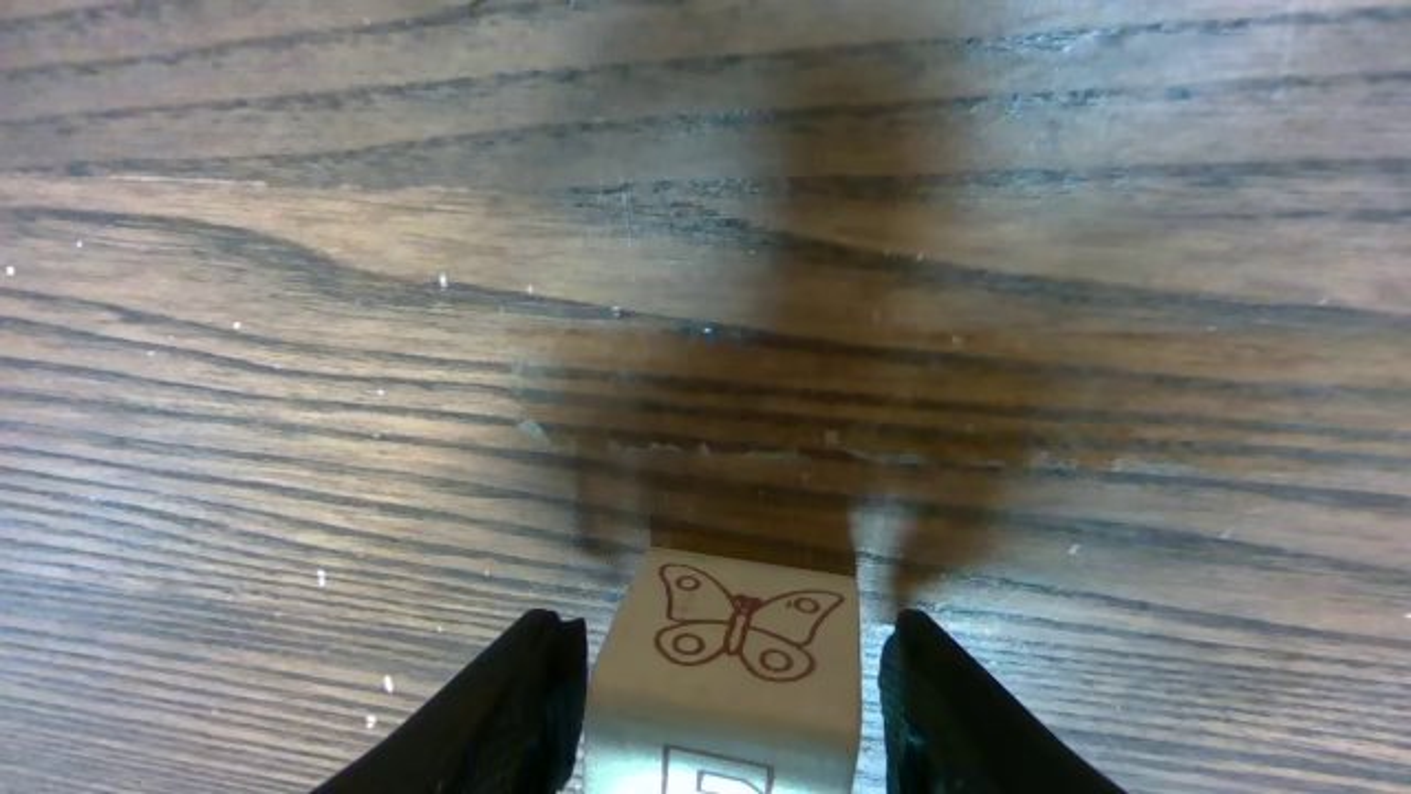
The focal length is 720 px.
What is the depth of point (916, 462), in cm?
9.4
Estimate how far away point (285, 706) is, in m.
0.132
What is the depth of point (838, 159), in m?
0.083
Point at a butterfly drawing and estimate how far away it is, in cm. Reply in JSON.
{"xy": [728, 625], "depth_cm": 8.9}
